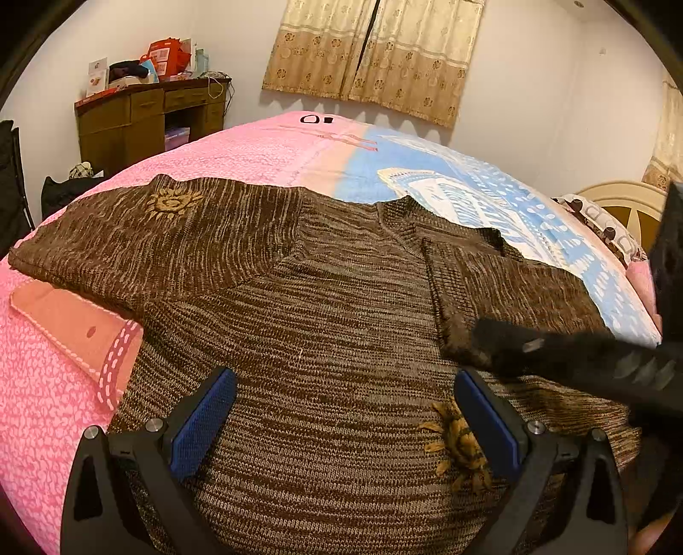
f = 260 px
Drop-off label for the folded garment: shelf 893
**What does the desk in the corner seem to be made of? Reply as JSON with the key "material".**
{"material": "wood"}

**Please report the distance between the lens and the wooden desk near (x=150, y=120). Give it in m.**
0.858m

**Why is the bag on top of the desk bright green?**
It's not green; it's red.

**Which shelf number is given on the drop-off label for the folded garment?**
Shelf 893

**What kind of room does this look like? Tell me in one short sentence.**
It looks like a bedroom with white walls.

**What's the camera depth reading for the brown knitted sweater near (x=342, y=308), in m?**
0.142m

